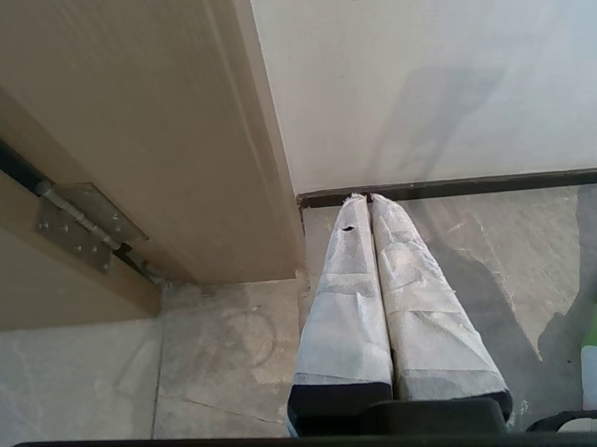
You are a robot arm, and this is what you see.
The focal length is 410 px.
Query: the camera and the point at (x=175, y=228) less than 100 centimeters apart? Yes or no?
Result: yes
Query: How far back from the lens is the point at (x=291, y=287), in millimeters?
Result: 747 millimeters from the camera.
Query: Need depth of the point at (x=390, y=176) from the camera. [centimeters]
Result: It's roughly 76.1 centimeters from the lens.
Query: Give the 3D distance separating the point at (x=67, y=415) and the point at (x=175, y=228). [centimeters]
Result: Around 40.0 centimeters, point to point.
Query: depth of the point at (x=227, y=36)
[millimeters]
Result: The camera is 303 millimeters from the point at (x=227, y=36).
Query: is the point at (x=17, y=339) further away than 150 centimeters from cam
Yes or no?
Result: no
